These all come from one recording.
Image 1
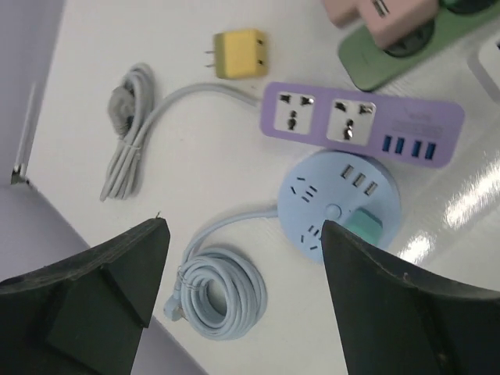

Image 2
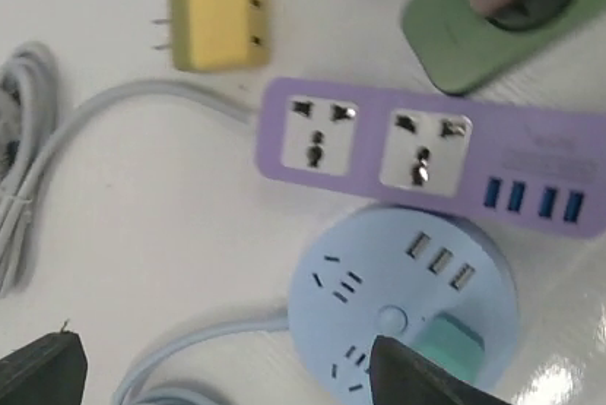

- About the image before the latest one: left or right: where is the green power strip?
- right
